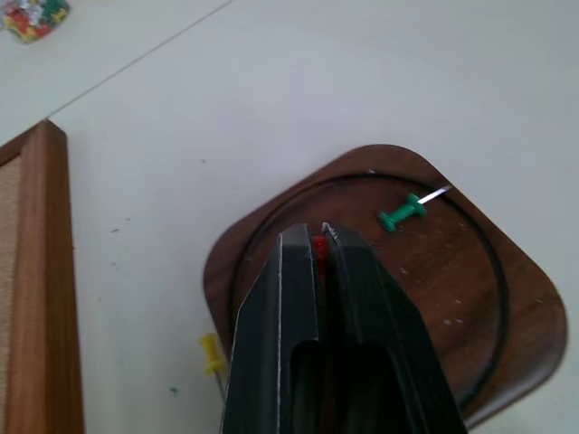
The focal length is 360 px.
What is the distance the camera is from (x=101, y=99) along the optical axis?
0.246 meters

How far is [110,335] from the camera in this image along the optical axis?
0.149m

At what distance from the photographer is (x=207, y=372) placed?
124 mm

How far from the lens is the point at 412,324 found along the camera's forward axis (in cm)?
6.3

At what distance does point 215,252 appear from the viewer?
0.147 m

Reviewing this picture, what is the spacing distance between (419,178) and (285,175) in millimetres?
56

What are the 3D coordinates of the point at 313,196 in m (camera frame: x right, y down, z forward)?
(0.011, -0.008, 0.146)

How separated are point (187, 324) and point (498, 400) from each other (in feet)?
0.344

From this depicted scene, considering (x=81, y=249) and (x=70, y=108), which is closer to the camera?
(x=81, y=249)

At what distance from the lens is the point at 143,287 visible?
0.155 m

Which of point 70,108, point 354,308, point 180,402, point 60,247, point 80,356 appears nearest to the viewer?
point 354,308

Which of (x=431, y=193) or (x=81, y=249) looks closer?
(x=431, y=193)

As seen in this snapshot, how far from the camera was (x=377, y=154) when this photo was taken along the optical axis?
0.146 meters

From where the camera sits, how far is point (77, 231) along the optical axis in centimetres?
19.0

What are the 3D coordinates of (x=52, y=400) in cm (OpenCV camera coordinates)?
(-8.8, 6.9, 13.1)

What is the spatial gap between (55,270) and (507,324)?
18.8cm

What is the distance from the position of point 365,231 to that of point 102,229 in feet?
0.445

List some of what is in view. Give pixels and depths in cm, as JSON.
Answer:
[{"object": "yellow pin", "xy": [211, 354], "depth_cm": 12.7}]
